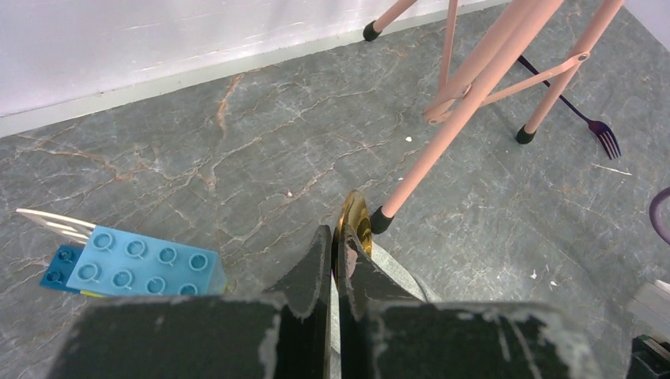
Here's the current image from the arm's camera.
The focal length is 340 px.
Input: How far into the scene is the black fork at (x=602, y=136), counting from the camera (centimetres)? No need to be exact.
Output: 49
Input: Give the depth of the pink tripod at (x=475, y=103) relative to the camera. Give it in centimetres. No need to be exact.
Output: 24
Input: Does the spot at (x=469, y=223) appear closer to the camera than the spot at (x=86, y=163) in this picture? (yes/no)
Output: No.
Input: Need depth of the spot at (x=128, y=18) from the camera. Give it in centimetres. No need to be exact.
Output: 29
